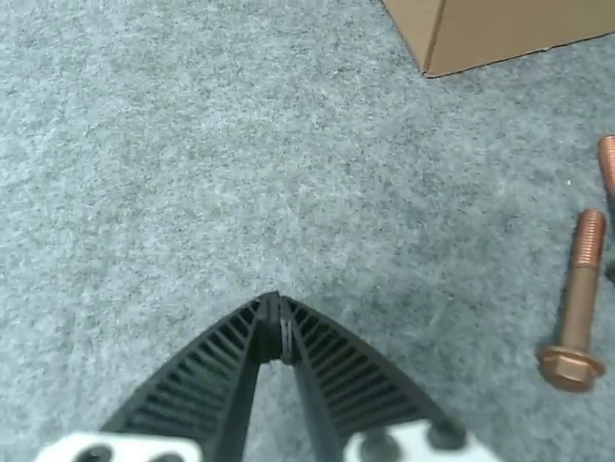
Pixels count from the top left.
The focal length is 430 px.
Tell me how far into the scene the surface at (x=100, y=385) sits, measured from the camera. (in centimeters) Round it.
About 16 cm
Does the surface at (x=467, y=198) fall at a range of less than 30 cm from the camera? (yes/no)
Yes
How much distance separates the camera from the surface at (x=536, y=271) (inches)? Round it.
About 7 in
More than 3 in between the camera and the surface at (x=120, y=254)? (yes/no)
Yes
